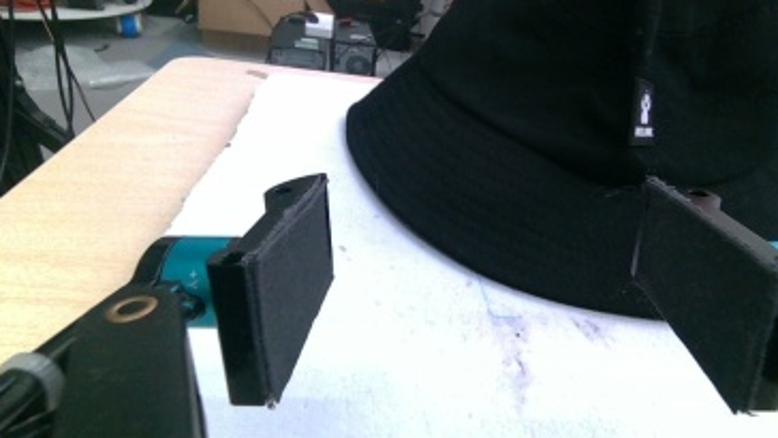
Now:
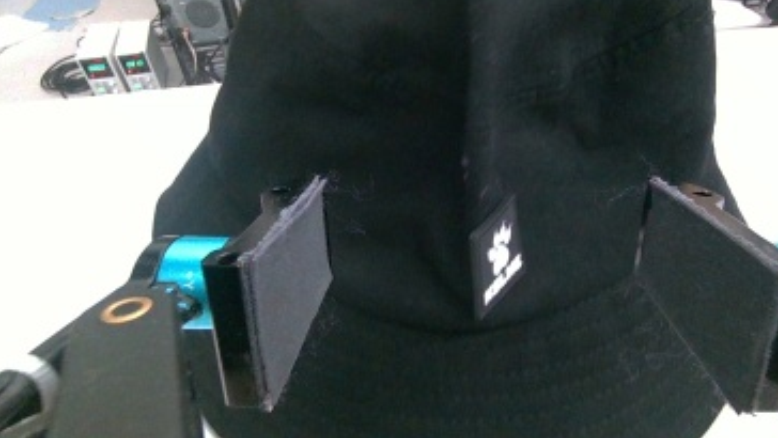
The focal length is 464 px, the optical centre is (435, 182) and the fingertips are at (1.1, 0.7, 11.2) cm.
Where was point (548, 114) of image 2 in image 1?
[672, 57]
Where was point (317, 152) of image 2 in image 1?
[504, 60]
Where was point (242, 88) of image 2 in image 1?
[468, 10]
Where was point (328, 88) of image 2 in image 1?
[527, 15]
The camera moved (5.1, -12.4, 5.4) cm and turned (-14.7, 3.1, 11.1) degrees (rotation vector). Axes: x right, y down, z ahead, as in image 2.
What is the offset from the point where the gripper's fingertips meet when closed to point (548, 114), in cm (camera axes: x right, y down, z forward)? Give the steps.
Match in image 1: (672, 57)
Lens distortion: small
Without the rotation = (672, 57) rotated by (14.7, -3.1, -11.1) degrees = (625, -125)
Parallax in y = -125 - 114 = -239 px
Pixels from centre = -125 - 182 = -307 px
Depth = (focal length * move down - pixels from centre * move ahead) / parallax = (464 * (-12.4) - (-307) * 5.4) / (-239) = (-5753.6 - (-1657.8)) / (-239) = -4095.8 / (-239) = 17.1 cm
Right of the camera = (x - centre x) * depth / focal length = (548 - 435) * 17.1 / 464 = 4.2 cm
Down from the camera = (y - centre y) * depth / focal length = (114 - 182) * 17.1 / 464 = -2.5 cm
From the fingertips = (right, down, depth) - fingertips = (4.2, -2.5, 17.1) - (1.1, 0.7, 11.2) = (3.1, -3.2, 5.9) cm
If I closed now, would that point be between the fingertips? no
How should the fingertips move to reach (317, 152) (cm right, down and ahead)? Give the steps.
Match in image 1: (504, 60)
Lens distortion: small
Without the rotation = (504, 60) rotated by (14.7, -3.1, -11.1) degrees = (445, -88)
Parallax in y = -88 - 152 = -240 px
Pixels from centre = -88 - 182 = -270 px
Depth = (focal length * move down - pixels from centre * move ahead) / parallax = (464 * (-12.4) - (-270) * 5.4) / (-240) = (-5753.6 - (-1458)) / (-240) = -4295.6 / (-240) = 17.9 cm
Right of the camera = (x - centre x) * depth / focal length = (317 - 435) * 17.9 / 464 = -4.6 cm
Down from the camera = (y - centre y) * depth / focal length = (152 - 182) * 17.9 / 464 = -1.2 cm
From the fingertips = (right, down, depth) - fingertips = (-4.6, -1.2, 17.9) - (1.1, 0.7, 11.2) = (-5.7, -1.9, 6.7) cm
If I closed now, would that point be between the fingertips? no
